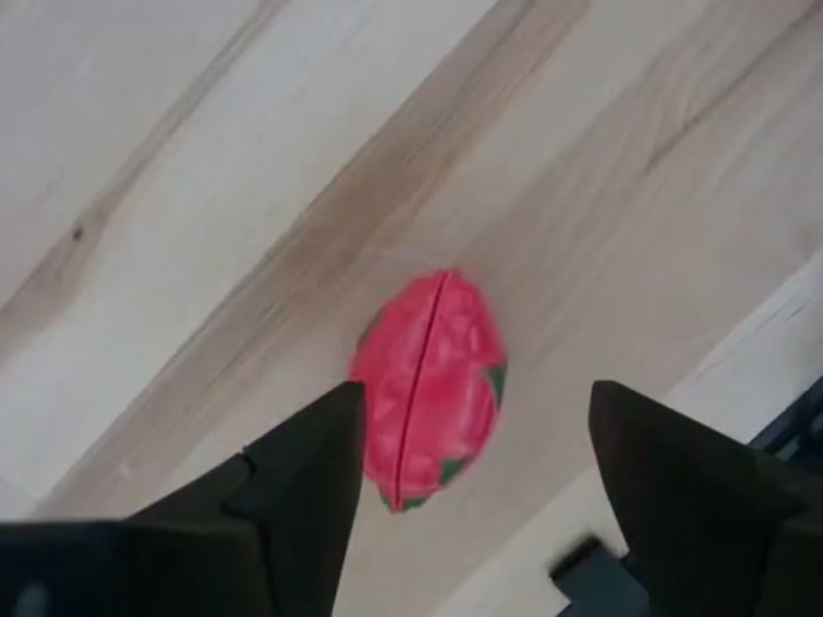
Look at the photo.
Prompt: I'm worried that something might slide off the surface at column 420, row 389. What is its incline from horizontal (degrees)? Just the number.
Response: 16

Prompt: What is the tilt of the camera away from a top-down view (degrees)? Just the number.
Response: 16

